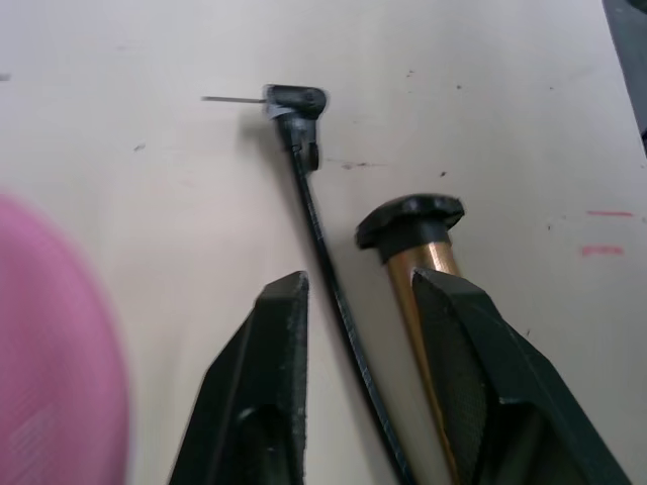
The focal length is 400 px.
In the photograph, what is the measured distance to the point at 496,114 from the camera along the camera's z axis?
0.200 meters

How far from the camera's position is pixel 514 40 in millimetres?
218

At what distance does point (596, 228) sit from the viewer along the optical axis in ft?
0.586

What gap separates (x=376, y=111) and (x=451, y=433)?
16.2 cm

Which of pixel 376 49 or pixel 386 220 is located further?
pixel 376 49

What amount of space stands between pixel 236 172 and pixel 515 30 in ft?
0.575

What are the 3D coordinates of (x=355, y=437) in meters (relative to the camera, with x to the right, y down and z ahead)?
(0.011, 0.071, 0.144)

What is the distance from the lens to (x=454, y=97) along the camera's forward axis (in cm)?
20.4

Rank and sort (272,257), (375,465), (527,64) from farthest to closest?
(527,64) > (272,257) > (375,465)

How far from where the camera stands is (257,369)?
0.205ft

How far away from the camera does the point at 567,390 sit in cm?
6.0

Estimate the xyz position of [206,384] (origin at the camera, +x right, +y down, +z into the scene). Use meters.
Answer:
(-0.019, 0.023, 0.065)

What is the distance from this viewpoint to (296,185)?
185mm

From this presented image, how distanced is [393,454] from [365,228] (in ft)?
0.275

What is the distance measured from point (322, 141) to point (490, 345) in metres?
0.147

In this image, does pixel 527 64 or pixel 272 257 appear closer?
pixel 272 257

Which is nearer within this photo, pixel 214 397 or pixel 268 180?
pixel 214 397

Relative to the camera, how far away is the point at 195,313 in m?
0.162

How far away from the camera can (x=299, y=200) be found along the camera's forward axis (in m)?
0.183

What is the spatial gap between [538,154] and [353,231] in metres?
0.100

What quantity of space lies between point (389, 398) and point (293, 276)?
83 mm

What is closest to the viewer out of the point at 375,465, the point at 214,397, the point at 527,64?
the point at 214,397

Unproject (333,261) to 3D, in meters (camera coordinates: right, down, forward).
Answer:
(0.004, 0.008, 0.172)
